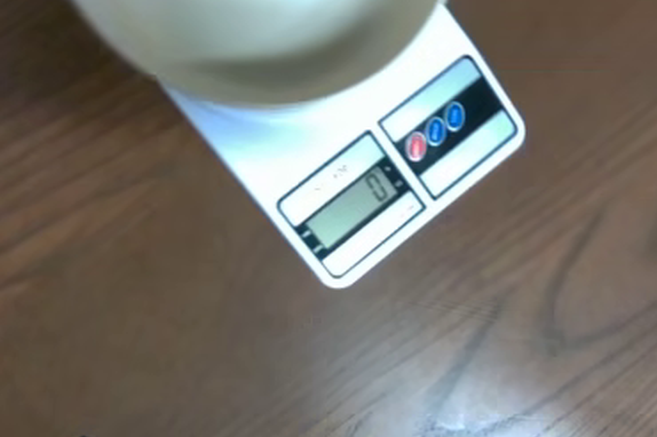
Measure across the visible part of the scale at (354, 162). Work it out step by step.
Actual size: about 15.3 cm
Opposite edges: (250, 195), (459, 24)
Size in pixels = sqrt((459 - 250)^2 + (195 - 24)^2) = 270 px
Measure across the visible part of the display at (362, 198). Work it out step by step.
Actual size: about 5.2 cm
Opposite edges: (316, 237), (387, 178)
Size in pixels = sqrt((387 - 316)^2 + (237 - 178)^2) = 92 px
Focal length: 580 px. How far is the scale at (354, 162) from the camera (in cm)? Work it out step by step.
Distance from the camera = focal length * actual size / size in pixels = 580 * 15.3 / 270 = 32.9 cm
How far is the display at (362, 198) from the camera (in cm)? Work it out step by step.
Distance from the camera = focal length * actual size / size in pixels = 580 * 5.2 / 92 = 32.8 cm
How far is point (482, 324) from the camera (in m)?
0.357
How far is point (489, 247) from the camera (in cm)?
35.6
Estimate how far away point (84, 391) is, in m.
0.320
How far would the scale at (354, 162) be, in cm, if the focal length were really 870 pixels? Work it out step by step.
Distance from the camera = focal length * actual size / size in pixels = 870 * 15.3 / 270 = 49.3 cm
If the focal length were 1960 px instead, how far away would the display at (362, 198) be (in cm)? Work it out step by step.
Distance from the camera = focal length * actual size / size in pixels = 1960 * 5.2 / 92 = 110.8 cm
